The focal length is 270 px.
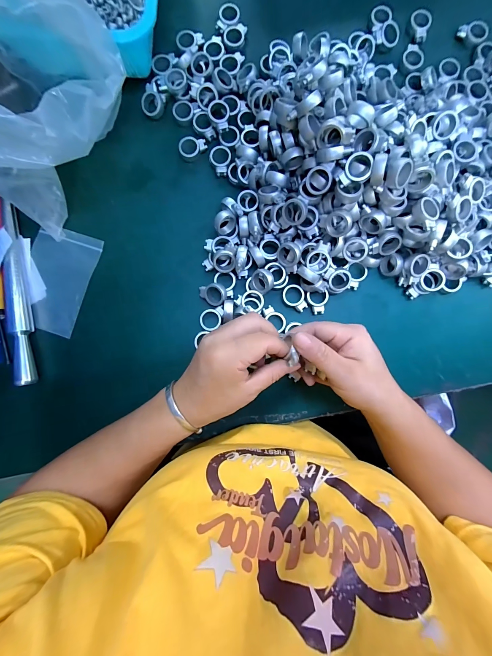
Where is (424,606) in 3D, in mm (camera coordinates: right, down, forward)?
(100, 157, 152)

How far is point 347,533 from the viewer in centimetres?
18.5

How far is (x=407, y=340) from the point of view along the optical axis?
1.088ft

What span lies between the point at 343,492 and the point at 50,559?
7.97 inches

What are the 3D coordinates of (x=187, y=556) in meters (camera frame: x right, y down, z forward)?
(-0.033, 0.128, 0.152)

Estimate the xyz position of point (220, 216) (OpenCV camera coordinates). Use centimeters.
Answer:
(-3.0, -12.6, 30.7)

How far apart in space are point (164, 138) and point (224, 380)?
31.2 cm

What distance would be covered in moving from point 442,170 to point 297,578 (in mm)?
363

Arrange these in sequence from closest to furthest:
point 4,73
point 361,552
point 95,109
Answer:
point 361,552
point 95,109
point 4,73

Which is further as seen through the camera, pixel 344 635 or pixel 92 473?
pixel 92 473

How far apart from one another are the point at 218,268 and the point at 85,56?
23.5cm

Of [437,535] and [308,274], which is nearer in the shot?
[437,535]

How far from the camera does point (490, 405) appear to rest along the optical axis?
105.6 centimetres

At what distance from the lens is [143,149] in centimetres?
33.0

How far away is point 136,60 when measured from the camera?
0.309 m

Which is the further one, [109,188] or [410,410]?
[109,188]

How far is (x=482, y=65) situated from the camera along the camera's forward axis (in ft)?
1.094

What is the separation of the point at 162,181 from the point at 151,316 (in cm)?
16.8

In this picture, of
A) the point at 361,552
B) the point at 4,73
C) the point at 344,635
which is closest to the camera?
the point at 344,635

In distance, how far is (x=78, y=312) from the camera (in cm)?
32.5

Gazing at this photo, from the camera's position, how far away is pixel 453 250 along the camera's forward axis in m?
0.308

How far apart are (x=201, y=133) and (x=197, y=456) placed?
0.361 metres

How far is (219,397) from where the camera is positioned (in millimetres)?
225
